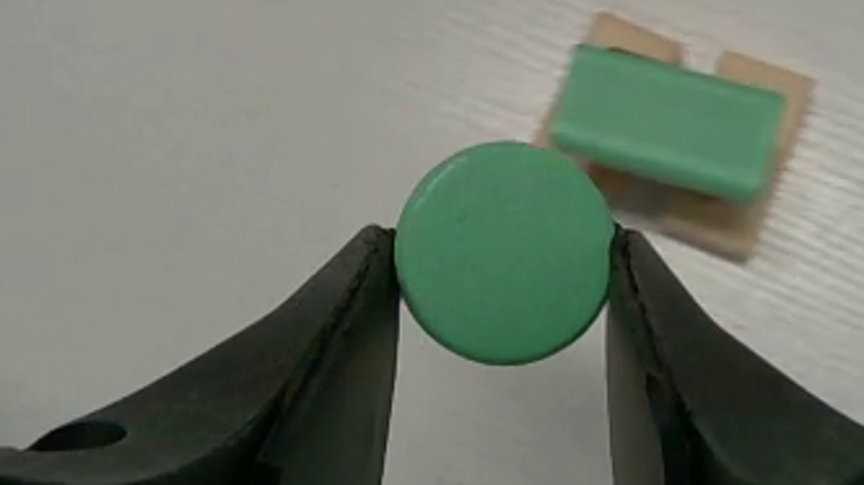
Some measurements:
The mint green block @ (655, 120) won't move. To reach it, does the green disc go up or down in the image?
up

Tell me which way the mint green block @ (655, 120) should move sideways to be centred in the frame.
left

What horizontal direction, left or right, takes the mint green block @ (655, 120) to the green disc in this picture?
left

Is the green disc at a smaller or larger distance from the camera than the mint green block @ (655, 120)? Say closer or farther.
closer

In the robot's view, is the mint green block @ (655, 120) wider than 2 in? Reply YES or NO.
NO

